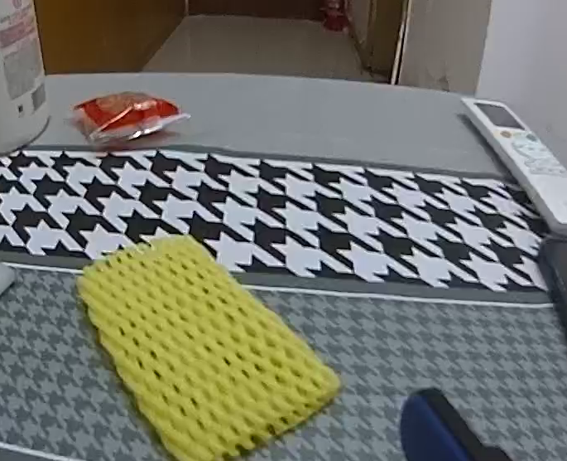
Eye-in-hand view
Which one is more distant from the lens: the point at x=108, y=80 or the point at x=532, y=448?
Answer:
the point at x=108, y=80
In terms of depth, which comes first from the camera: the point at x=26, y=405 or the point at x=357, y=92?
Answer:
the point at x=26, y=405
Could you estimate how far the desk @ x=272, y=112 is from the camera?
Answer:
16.0 inches
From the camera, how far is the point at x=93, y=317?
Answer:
8.0 inches
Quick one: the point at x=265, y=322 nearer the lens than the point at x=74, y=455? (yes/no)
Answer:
no
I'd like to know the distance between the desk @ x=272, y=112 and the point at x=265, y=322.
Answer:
9.5 inches
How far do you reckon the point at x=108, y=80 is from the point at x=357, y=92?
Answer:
9.3 inches
